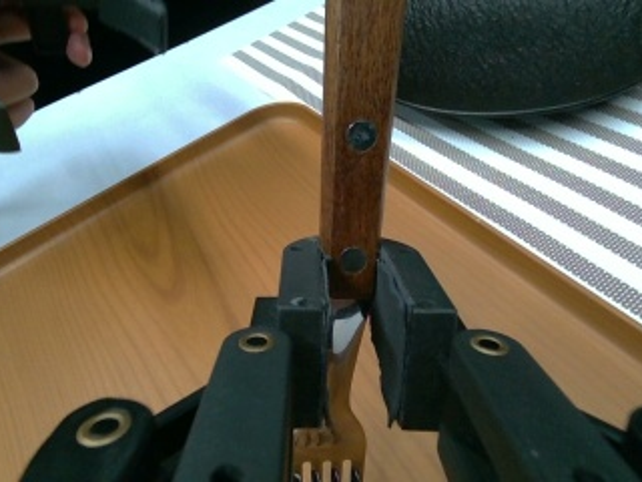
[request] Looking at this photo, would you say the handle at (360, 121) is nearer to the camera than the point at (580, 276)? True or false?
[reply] true
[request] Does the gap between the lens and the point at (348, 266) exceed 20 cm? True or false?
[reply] false
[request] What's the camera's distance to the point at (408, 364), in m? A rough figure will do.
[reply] I'd estimate 0.07 m.
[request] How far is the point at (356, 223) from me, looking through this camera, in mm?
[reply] It's about 81 mm away.
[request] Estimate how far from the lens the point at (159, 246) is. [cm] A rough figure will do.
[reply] Roughly 26 cm from the viewpoint.
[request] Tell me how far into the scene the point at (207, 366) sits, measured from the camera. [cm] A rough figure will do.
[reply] 20 cm, roughly.
